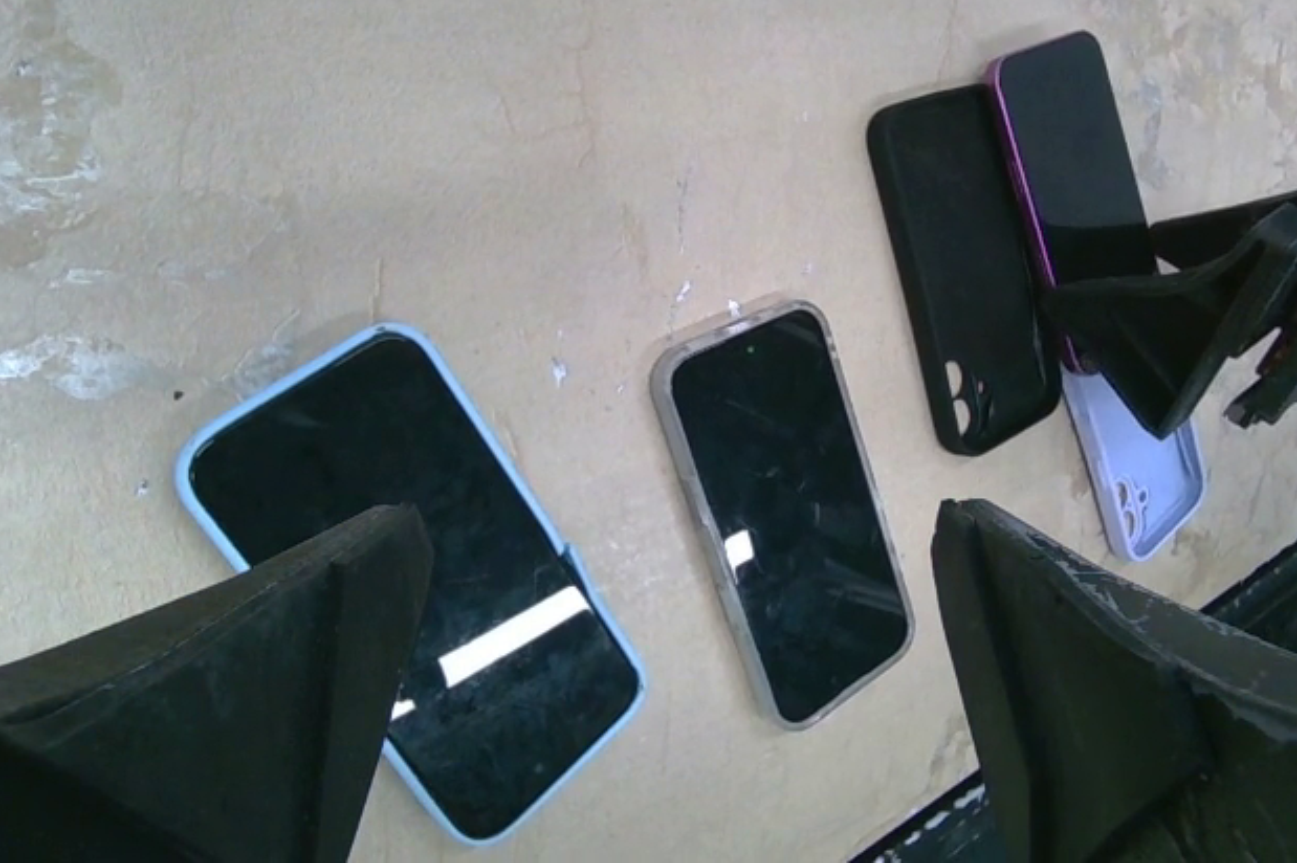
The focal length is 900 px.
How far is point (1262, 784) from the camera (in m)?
0.063
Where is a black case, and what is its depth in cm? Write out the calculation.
Pixel: (935, 130)
Edge pixels: (922, 96), (1006, 438)
Apparent size = sqrt((1006 - 922)^2 + (438 - 96)^2) = 352 px
Actual size: about 15.2 cm
Distance from the camera = focal length * actual size / apparent size = 900 * 15.2 / 352 = 38.9 cm
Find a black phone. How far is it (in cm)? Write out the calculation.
Pixel: (751, 392)
Edge pixels: (729, 325), (842, 697)
Apparent size = sqrt((842 - 729)^2 + (697 - 325)^2) = 389 px
Actual size: about 15.0 cm
Distance from the camera = focal length * actual size / apparent size = 900 * 15.0 / 389 = 34.7 cm
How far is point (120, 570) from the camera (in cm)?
22.8
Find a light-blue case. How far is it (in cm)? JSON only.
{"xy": [380, 329], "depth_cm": 25.2}
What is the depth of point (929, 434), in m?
0.383
